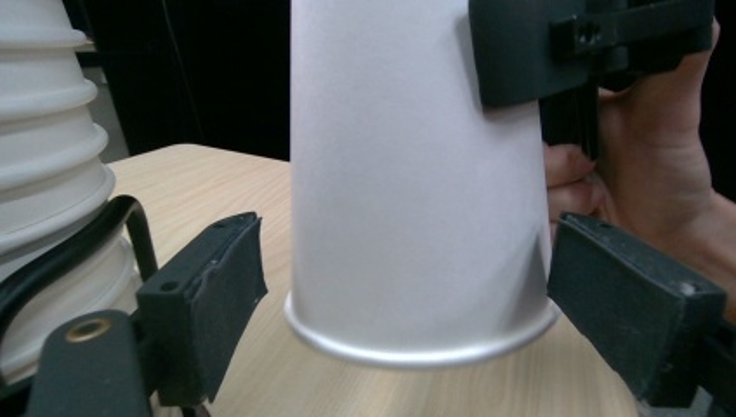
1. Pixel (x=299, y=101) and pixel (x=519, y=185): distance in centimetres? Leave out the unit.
6.0
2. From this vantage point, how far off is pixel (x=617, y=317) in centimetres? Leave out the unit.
7.3
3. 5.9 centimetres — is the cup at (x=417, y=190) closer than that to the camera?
no
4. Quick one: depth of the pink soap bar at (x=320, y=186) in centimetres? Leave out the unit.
pink soap bar not visible
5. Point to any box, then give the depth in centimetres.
not in frame
